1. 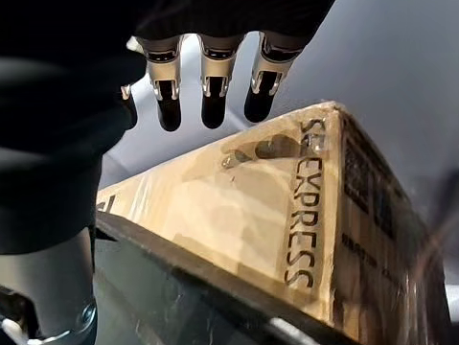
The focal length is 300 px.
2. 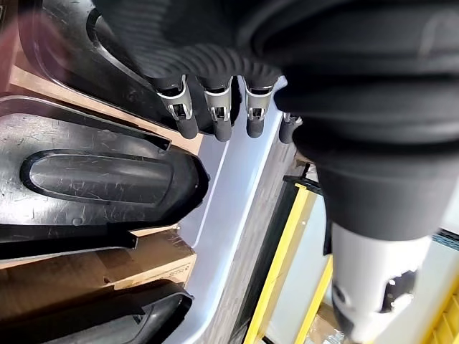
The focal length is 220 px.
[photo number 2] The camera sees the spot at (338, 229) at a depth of 6.7 centimeters.
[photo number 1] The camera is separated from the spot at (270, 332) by 6.7 centimeters.
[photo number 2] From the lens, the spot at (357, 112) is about 4.9 centimeters away.
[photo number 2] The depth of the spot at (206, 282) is 41.8 centimeters.
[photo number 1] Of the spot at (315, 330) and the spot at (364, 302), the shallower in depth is the spot at (315, 330).
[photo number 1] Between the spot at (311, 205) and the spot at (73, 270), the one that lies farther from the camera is the spot at (311, 205).
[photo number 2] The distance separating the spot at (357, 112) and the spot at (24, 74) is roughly 28.1 centimeters.
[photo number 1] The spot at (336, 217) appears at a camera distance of 9.7 centimeters.
